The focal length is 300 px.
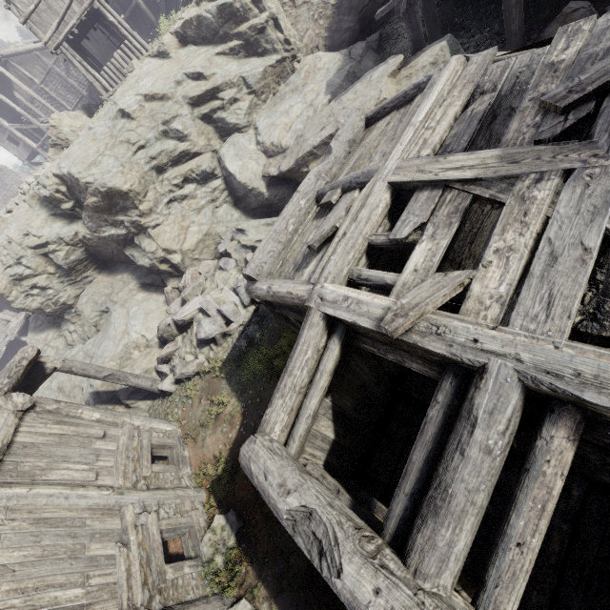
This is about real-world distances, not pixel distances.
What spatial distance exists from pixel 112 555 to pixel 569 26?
10.9 m

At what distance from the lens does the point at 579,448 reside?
402cm

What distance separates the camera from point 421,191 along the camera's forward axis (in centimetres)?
406

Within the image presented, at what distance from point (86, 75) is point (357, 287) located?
2055 cm

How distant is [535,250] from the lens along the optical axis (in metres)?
2.81

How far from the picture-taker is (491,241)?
307cm

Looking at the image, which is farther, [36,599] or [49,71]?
[49,71]

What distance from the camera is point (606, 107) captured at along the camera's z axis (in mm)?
2990

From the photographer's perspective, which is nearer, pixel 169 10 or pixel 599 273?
pixel 599 273

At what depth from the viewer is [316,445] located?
4.64 m

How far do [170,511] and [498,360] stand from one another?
794 cm

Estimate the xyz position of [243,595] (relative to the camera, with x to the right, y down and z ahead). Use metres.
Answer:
(-1.26, 5.92, 6.23)

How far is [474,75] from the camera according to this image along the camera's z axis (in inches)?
183

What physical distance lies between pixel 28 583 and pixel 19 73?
42.9m

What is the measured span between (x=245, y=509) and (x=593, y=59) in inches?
378

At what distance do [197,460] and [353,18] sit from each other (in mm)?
19186

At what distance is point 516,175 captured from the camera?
324 centimetres

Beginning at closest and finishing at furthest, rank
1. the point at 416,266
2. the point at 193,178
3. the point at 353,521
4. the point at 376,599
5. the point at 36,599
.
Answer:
the point at 376,599, the point at 353,521, the point at 416,266, the point at 36,599, the point at 193,178

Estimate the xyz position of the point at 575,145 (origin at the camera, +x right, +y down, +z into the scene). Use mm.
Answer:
(2646, -1563, 2986)

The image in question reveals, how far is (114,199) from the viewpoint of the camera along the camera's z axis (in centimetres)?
1152

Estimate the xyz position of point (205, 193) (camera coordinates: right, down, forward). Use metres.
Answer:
(-4.07, -4.57, 12.45)

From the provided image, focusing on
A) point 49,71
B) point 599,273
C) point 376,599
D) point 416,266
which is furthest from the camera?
point 49,71
